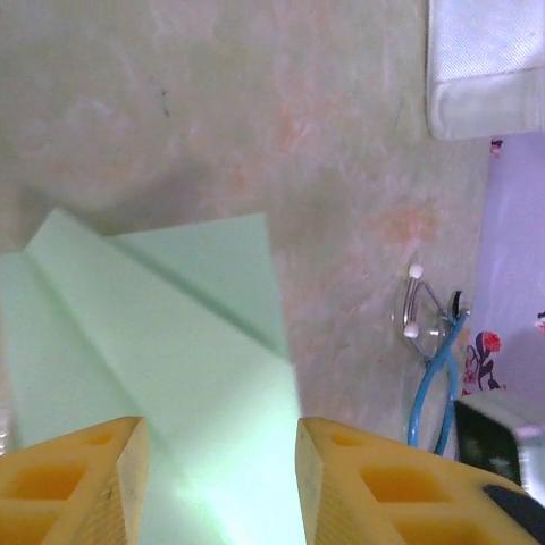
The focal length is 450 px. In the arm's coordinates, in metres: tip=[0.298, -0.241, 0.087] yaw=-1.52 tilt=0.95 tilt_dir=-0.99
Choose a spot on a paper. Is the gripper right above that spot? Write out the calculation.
Paper: pixel (156, 324)
Spot straight below the gripper: (50, 351)
Offset right in the image ≈ 0.023 m
Offset up in the image ≈ 0.009 m
Image right, in the arm's axes = (cos(yaw), sin(yaw)) = (cos(-1.52), sin(-1.52)) = (0.051, -0.999)
Image up, in the arm's axes = (-sin(yaw), cos(yaw)) = (0.999, 0.051)
Move = offset right × image right + offset up × image up = 0.023 × (0.051, -0.999) + 0.009 × (0.999, 0.051) = (0.010, -0.023) m
Goal = tip + move = (0.298, -0.241) + (0.010, -0.023) = (0.308, -0.264) m
Distance to move = √(0.010² + (-0.023)²) = 0.025 m
Lined up (within 0.02 m)? 0.025 ≥ 0.02, so no
